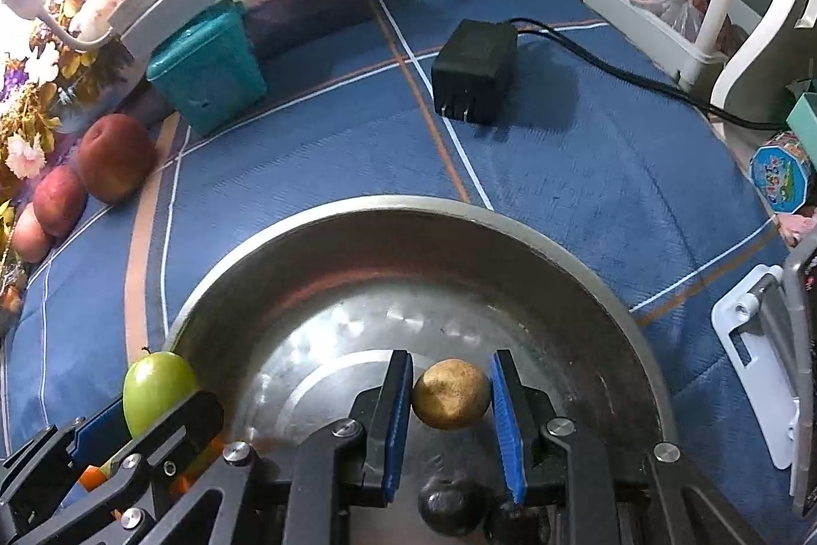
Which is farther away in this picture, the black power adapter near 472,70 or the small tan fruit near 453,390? the black power adapter
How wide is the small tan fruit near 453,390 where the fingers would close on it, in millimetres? 25 millimetres
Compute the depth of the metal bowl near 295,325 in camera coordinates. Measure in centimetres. 16.2 centimetres
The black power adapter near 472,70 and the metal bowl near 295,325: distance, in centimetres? 15.9 centimetres
